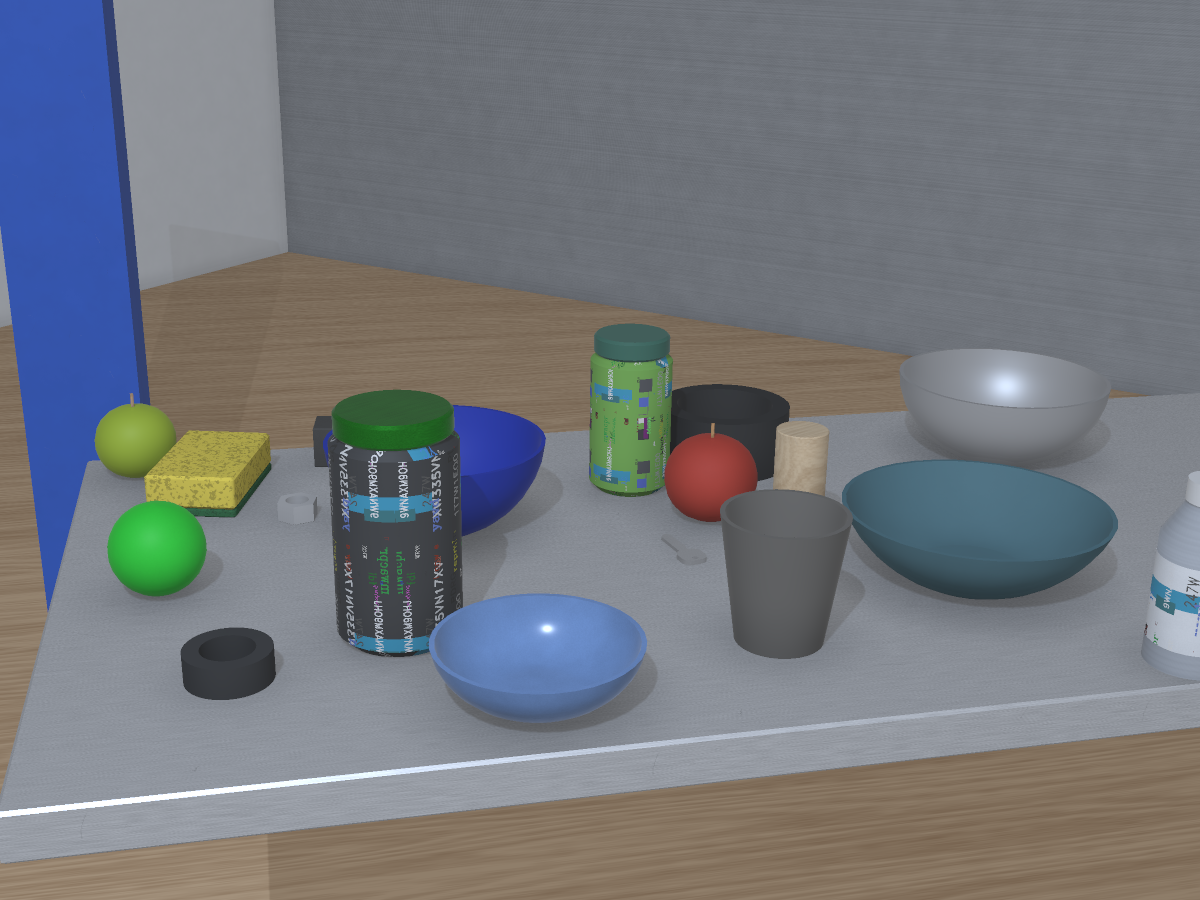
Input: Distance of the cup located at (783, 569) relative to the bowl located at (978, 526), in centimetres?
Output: 25.4 cm.
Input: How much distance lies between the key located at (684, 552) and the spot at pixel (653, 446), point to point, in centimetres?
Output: 11.6 cm.
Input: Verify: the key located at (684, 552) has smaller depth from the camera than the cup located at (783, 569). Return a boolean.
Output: False
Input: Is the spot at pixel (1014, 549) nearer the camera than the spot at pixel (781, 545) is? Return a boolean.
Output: False
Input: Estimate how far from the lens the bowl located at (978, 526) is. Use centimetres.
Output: 106.1 cm.
